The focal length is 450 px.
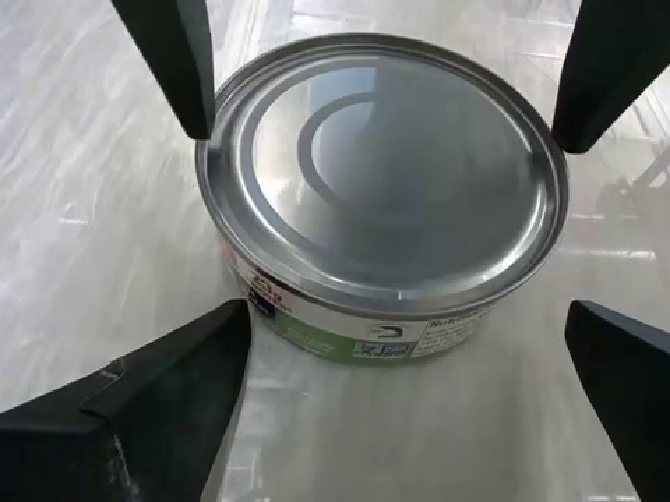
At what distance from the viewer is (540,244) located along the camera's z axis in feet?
0.302

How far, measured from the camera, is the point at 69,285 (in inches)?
4.82

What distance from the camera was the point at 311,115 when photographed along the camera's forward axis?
108 mm

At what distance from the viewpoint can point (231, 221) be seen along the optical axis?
3.62 inches

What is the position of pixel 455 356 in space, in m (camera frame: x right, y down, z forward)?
(0.032, 0.028, 0.116)

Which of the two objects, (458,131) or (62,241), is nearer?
(458,131)

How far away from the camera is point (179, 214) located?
0.447 ft

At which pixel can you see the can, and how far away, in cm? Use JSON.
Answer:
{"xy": [378, 183], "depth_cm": 9.9}

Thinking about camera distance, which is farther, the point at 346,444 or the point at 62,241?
the point at 62,241

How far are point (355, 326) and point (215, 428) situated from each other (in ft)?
0.110

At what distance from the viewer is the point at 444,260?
0.295ft

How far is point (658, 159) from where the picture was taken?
16.2cm

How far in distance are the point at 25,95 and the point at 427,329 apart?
0.153m

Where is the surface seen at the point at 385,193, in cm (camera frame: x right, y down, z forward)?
(1.1, -1.2, 9.7)

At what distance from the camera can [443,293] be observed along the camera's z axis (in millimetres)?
86

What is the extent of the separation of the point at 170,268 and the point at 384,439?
7.1cm

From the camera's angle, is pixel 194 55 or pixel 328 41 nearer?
pixel 194 55
